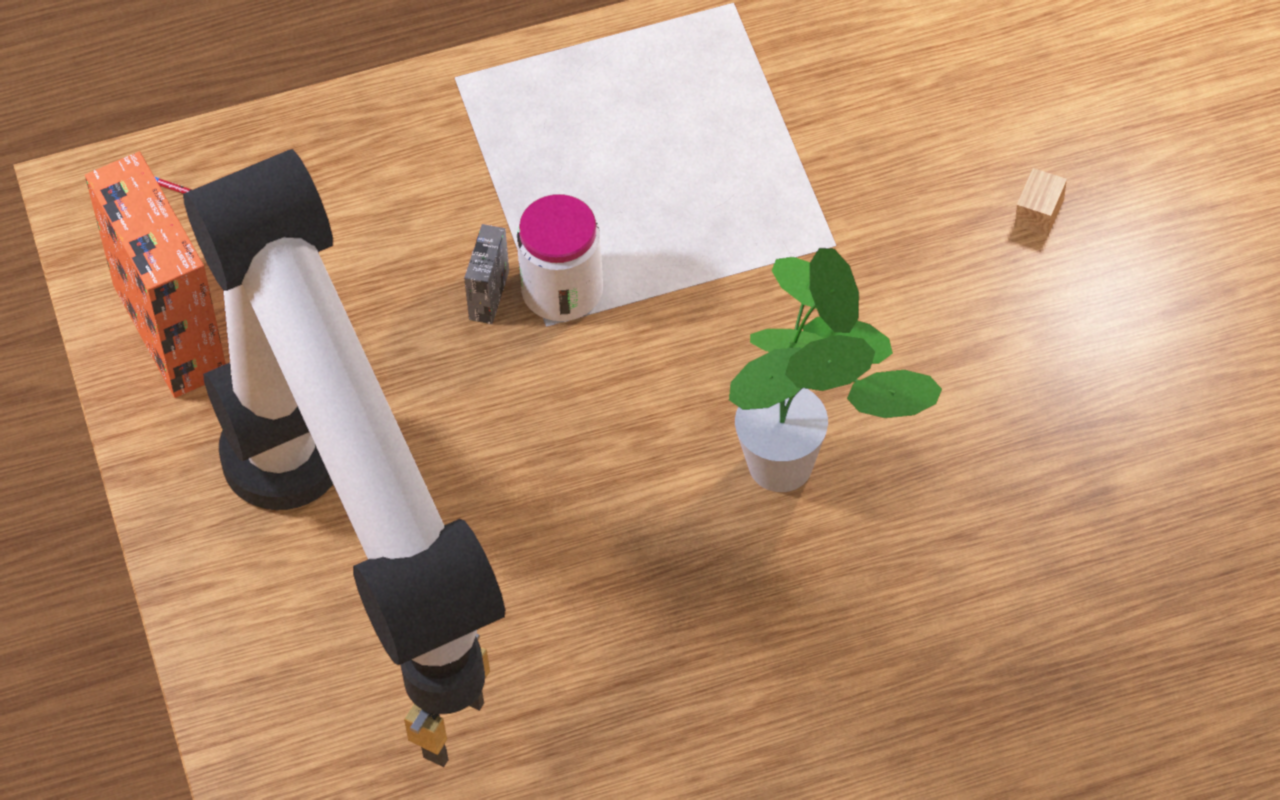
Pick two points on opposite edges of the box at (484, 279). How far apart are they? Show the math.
Real span ≈ 10.6 cm
Edges: (472, 320), (501, 228)
Span in pixels = √((501 − 472)² + (320 − 228)²) = 96 px
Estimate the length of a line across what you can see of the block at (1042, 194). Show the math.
Real span ≈ 6.4 cm
Edges: (1031, 230), (1049, 174)
Span in pixels = √((1049 − 1031)² + (230 − 174)²) = 59 px
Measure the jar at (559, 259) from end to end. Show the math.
Real span ≈ 14.0 cm
Edges: (556, 194), (563, 320)
Span in pixels = √((563 − 556)² + (320 − 194)²) = 126 px
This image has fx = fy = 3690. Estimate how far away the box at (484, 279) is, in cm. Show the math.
Distance = focal length × real span / span in pixels = 3690 × 10.6 / 96 = 407.4 cm
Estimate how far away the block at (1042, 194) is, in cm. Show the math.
Distance = focal length × real span / span in pixels = 3690 × 6.4 / 59 = 400.3 cm
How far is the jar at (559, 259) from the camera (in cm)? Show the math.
Distance = focal length × real span / span in pixels = 3690 × 14.0 / 126 = 410.0 cm
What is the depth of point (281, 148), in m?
4.085
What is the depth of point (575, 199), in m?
3.886
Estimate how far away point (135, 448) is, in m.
3.882
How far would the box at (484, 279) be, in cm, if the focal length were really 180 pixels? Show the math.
Distance = focal length × real span / span in pixels = 180 × 10.6 / 96 = 19.9 cm
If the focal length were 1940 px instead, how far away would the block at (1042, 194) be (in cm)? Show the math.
Distance = focal length × real span / span in pixels = 1940 × 6.4 / 59 = 210.4 cm
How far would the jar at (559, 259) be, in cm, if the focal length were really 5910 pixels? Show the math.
Distance = focal length × real span / span in pixels = 5910 × 14.0 / 126 = 656.7 cm
